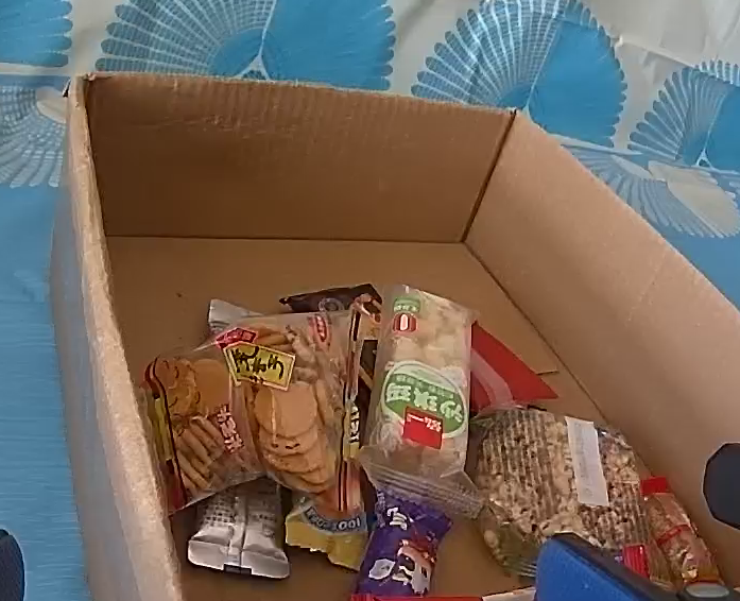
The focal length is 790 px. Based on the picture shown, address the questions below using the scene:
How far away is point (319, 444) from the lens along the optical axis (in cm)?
29.6

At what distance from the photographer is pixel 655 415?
39.3 cm

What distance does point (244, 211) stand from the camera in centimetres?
46.6

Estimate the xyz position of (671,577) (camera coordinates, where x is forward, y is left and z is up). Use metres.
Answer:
(0.332, -0.142, -0.124)

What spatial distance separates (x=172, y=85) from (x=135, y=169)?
0.05 m

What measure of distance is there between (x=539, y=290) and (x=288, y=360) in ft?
0.74

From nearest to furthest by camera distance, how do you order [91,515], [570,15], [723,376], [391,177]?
[91,515]
[723,376]
[391,177]
[570,15]

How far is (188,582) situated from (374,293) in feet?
0.67

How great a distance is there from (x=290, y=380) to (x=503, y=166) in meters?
0.27

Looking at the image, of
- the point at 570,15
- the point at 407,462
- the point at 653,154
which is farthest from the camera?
the point at 653,154

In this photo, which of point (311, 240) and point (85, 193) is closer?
point (85, 193)

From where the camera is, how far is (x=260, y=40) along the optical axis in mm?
660

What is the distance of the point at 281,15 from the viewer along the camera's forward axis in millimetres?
657

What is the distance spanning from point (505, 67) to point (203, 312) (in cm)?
49.7

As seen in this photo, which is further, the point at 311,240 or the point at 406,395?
the point at 311,240

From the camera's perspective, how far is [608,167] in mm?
825

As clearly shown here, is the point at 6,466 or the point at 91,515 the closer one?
the point at 91,515

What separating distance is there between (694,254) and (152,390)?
23.25 inches

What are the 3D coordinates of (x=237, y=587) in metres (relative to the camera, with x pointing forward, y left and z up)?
(0.285, 0.049, -0.109)

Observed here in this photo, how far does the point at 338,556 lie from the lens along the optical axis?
0.984 ft

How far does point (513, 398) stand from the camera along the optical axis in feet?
1.30

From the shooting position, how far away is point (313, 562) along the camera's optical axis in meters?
0.30

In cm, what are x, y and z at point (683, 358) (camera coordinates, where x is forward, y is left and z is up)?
(37.9, -15.9, -2.7)
